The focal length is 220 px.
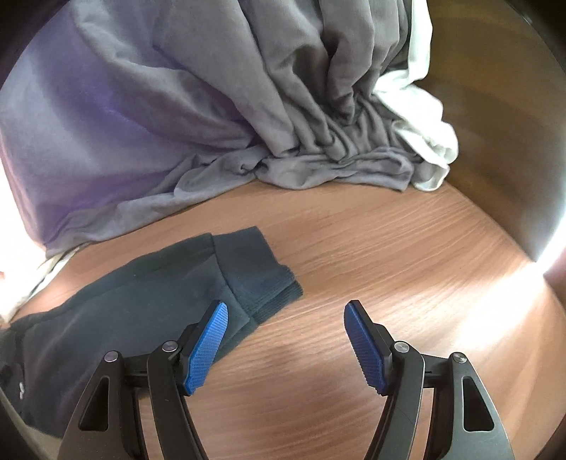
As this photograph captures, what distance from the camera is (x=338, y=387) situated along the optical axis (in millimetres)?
132

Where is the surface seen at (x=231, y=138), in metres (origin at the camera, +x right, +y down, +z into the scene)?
(-0.085, -0.159, 0.300)

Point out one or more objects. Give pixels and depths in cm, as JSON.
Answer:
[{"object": "wooden table", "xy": [371, 248], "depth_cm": 22.2}]

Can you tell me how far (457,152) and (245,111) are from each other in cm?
32.3

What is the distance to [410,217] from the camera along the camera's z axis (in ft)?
0.819

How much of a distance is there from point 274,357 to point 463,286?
0.657 feet

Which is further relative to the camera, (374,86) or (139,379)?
(374,86)

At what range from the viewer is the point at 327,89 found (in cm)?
23.0

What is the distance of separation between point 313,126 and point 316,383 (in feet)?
0.951

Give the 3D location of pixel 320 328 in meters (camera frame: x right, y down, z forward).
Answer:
(0.028, 0.071, 0.169)

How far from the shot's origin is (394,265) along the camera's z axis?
20.2 centimetres

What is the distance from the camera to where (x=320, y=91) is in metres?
0.240

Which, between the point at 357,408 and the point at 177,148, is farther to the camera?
the point at 177,148

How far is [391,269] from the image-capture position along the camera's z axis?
20.0cm

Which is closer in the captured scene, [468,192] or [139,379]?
[139,379]

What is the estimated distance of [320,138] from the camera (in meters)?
0.276

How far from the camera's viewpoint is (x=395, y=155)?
0.267m

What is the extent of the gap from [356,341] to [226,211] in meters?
0.255
